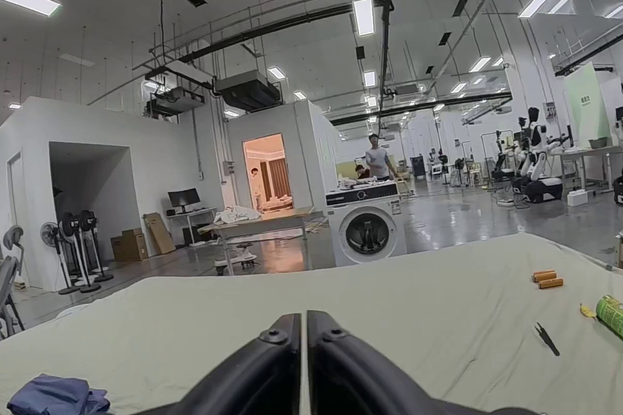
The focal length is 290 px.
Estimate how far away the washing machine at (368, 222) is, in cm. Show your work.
Real span ≈ 56.7 cm
Edges: (331, 227), (400, 218)
Span in the image = √((400 - 331)² + (227 - 218)²) = 70 px
Depth = focal length × real span / span in the image = 290 × 56.7 / 70 = 234.9 cm
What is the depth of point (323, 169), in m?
7.450
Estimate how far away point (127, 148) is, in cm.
532.8
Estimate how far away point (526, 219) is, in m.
3.190
